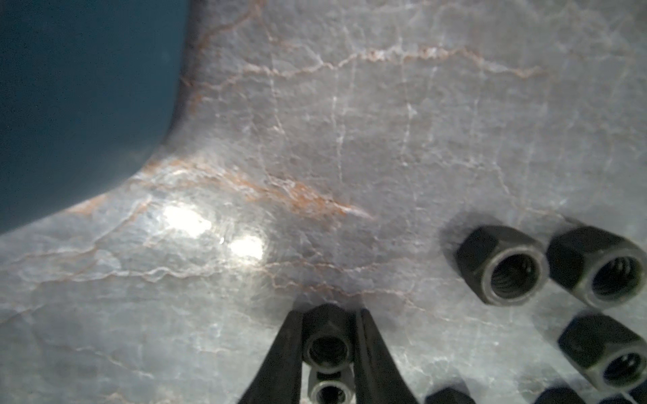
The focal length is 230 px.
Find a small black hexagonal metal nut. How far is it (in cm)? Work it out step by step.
Position in the image: (327, 320)
Endpoints: (303, 338), (351, 338)
Size in the image = 351 − 303 = 48 px
Physical size ≈ 1.8 cm
Distance = focal length × physical size ÷ size in the image = 230 × 1.8 ÷ 48 = 8.6 cm
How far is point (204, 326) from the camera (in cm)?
9.6
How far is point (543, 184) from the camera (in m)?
0.081
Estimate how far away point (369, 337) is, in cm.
7.7
